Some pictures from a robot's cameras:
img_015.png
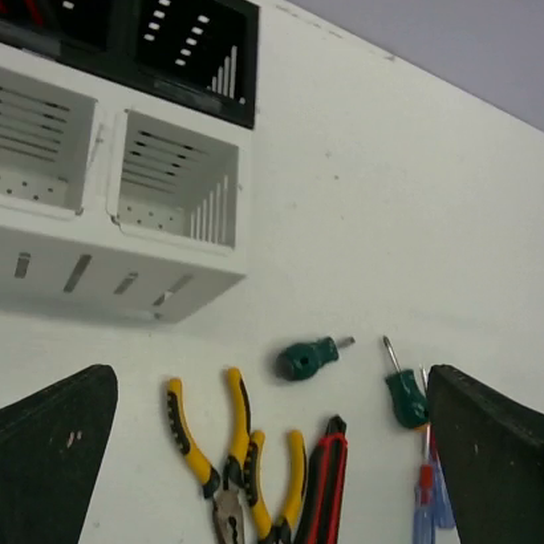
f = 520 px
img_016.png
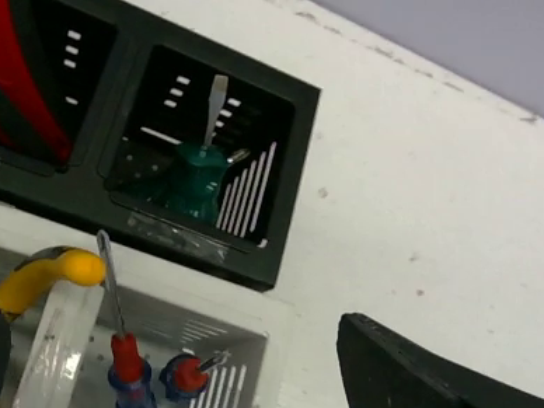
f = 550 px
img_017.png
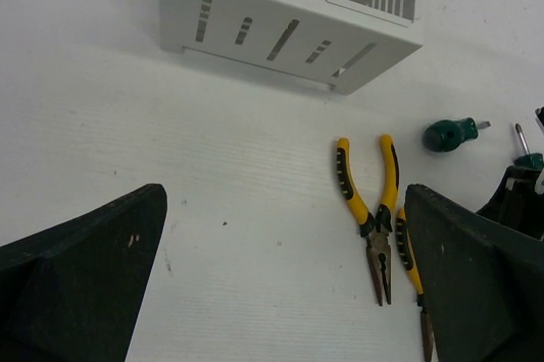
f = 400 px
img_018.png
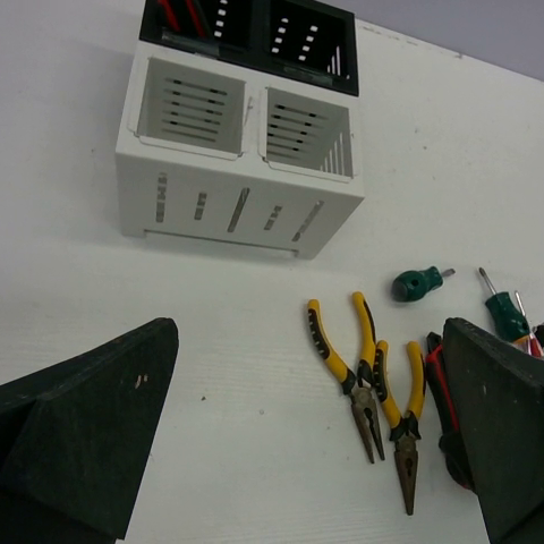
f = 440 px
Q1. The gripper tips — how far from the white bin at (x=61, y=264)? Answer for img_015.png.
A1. 7.9 inches from the fingertips.

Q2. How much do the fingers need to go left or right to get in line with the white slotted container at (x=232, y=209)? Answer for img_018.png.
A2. Best guess: 2.8 inches to the left.

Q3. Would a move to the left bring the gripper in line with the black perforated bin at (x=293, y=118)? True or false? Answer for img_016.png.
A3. False

